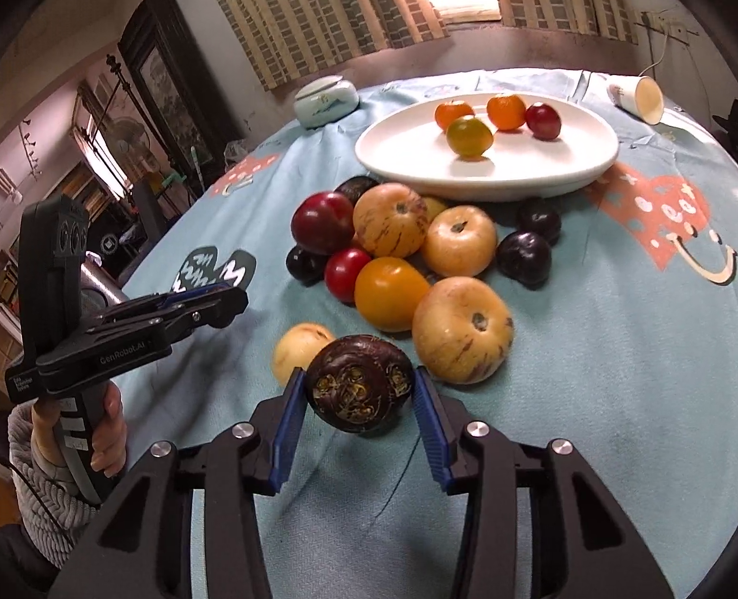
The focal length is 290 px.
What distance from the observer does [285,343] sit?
137mm

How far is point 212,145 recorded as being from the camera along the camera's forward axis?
129.6 centimetres

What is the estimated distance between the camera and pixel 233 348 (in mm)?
193

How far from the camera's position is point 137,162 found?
1591 mm

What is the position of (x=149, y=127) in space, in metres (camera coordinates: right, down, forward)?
(-1.486, -1.183, 1.304)

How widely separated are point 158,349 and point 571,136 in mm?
375

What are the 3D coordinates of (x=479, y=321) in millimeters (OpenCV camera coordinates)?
(46, 9, 115)

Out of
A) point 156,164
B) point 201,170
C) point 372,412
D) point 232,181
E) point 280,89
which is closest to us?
point 372,412

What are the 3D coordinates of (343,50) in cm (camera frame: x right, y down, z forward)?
(-8.7, -92.3, 78.3)

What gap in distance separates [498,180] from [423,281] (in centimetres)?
7.8

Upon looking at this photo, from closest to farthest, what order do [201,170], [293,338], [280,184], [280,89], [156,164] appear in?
1. [293,338]
2. [280,184]
3. [280,89]
4. [201,170]
5. [156,164]

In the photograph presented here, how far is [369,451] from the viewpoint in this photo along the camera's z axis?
121 mm

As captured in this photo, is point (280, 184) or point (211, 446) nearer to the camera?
point (211, 446)

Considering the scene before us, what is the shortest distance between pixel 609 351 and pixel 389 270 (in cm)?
12.0

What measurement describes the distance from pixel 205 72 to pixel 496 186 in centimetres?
178.5

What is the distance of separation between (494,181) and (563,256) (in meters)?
0.062

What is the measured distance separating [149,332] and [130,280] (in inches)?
16.07

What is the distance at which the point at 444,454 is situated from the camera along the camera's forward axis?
6.9 centimetres

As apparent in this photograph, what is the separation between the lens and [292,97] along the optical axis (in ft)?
3.757

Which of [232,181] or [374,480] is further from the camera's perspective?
[232,181]

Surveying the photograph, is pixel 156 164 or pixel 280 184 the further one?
pixel 156 164

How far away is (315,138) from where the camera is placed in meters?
0.446

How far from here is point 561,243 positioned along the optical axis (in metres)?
0.152
